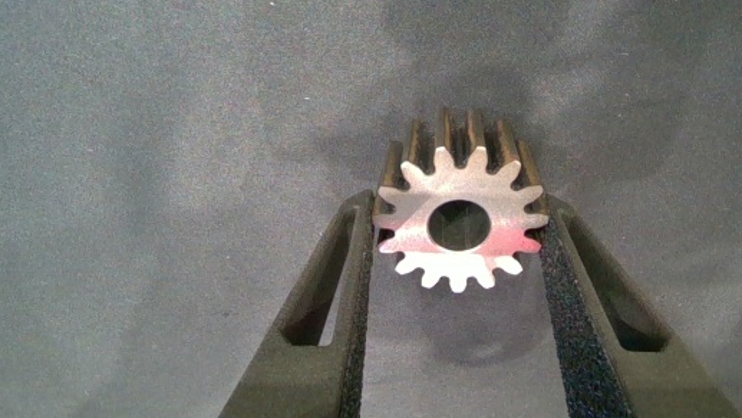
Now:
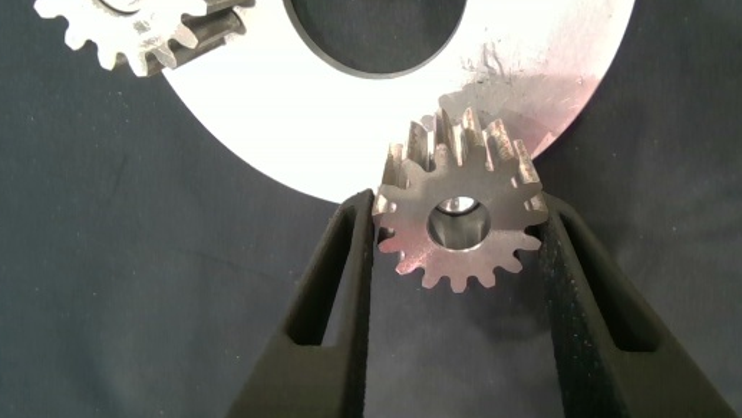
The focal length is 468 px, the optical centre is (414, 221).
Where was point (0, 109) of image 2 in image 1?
out of view
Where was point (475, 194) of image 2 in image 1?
moved
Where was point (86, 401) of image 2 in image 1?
[117, 205]
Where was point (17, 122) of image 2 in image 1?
out of view
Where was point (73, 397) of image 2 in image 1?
[97, 191]
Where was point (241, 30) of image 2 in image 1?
out of view
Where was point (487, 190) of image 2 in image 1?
moved
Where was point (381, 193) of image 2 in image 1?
moved
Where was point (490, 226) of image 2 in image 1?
moved
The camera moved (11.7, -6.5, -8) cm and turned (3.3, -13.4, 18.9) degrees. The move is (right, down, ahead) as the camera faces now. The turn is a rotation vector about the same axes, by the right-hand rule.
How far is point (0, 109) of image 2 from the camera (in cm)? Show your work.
Same point in image 1: out of view, so can't triangulate
Depth by eye ≈ 15.5 cm
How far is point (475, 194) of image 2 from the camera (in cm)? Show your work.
Same point in image 1: it moved, so can't triangulate
Depth by eye ≈ 10.7 cm
